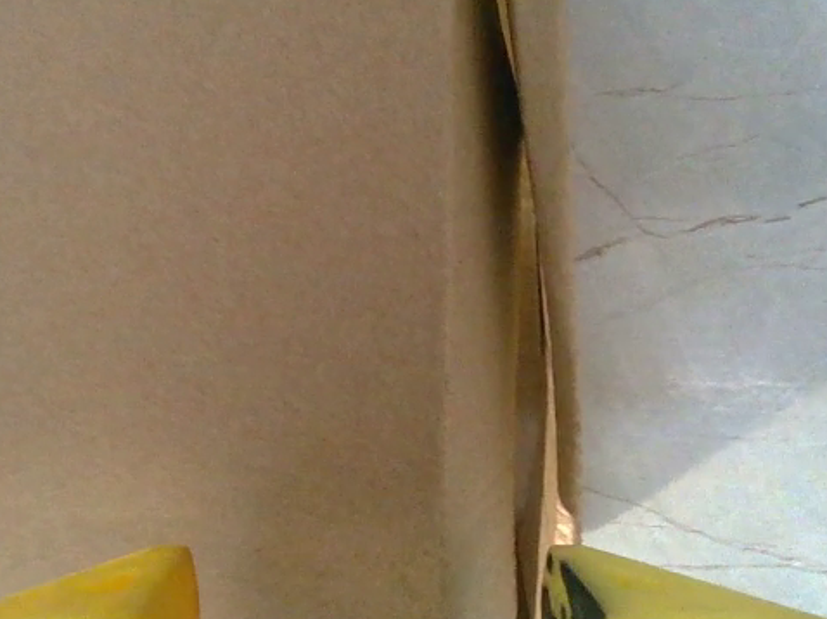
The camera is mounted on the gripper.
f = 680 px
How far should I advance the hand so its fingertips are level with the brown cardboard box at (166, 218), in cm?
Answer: The brown cardboard box at (166, 218): 6.6 cm.
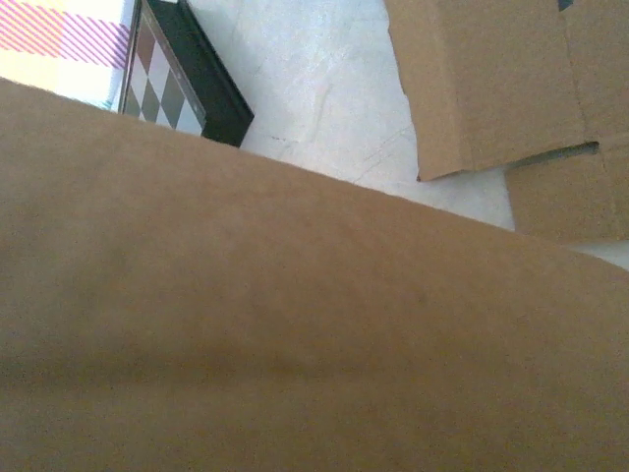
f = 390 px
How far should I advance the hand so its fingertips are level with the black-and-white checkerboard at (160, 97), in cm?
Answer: The black-and-white checkerboard at (160, 97): 31.0 cm.
